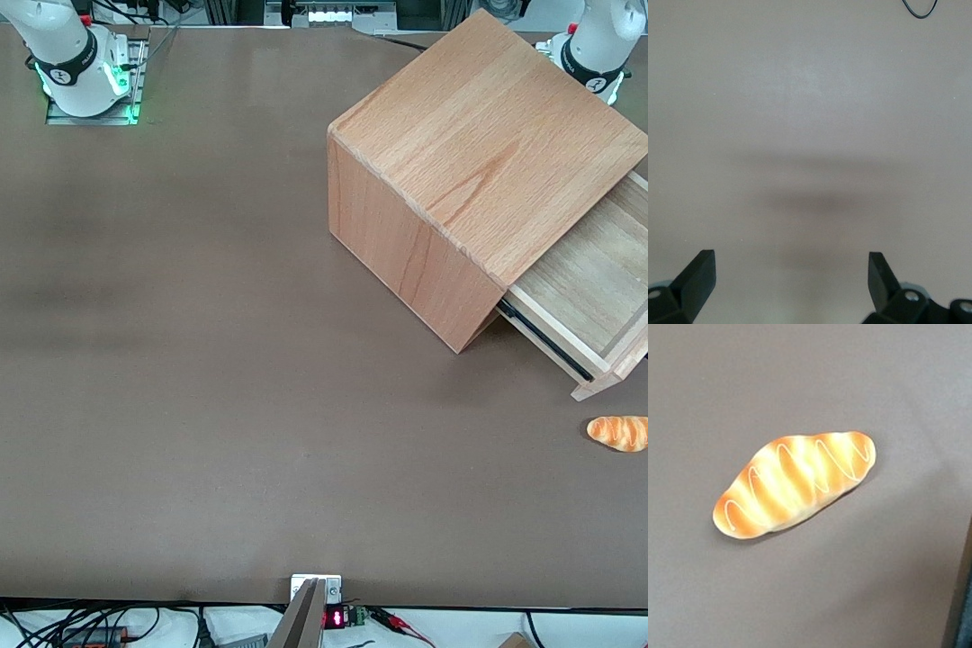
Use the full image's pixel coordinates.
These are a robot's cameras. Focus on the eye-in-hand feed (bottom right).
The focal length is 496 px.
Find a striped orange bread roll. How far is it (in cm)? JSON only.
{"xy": [794, 483], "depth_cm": 36.7}
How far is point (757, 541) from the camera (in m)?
0.39
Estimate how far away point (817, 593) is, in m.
0.39
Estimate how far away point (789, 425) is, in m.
0.40
